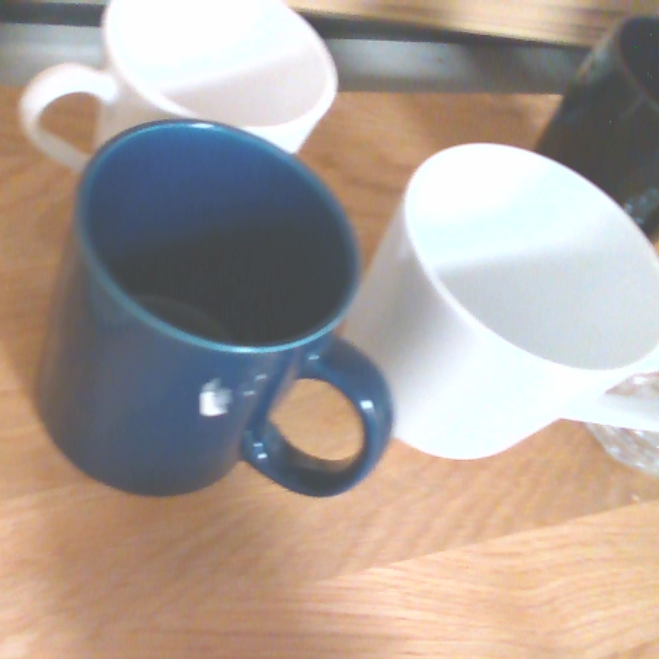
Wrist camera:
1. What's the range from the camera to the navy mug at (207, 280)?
roughly 33.7cm
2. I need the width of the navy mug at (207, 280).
roughly 9.2cm
